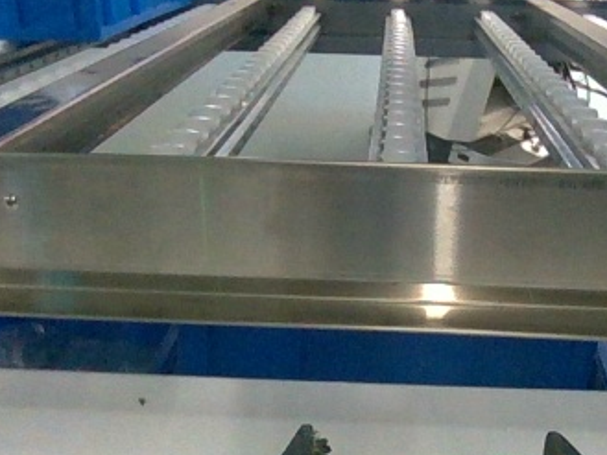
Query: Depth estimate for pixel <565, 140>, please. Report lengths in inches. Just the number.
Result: 23.5
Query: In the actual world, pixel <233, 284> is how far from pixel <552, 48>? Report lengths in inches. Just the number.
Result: 28.8
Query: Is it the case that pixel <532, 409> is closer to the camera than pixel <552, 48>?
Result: yep
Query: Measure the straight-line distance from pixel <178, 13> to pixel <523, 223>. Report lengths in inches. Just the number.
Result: 33.8
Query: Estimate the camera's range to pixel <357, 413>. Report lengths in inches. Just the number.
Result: 17.9
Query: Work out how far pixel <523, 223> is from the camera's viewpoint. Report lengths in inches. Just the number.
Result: 14.5
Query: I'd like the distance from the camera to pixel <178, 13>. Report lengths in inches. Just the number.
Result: 44.0
